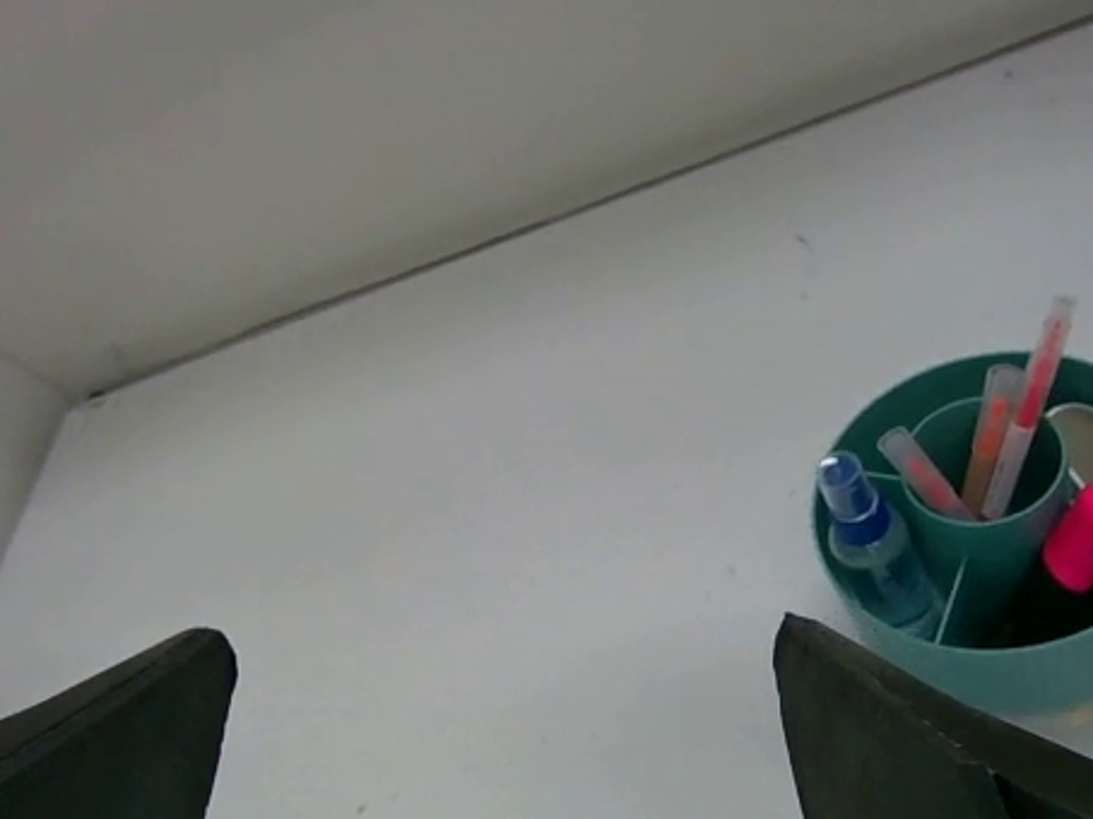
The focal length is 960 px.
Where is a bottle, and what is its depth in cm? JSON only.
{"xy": [870, 535], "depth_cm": 37.8}
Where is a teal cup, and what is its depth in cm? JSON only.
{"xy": [976, 560], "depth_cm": 37.8}
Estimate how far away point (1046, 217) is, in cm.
56.8
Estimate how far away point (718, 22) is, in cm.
67.5
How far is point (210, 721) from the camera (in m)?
0.139
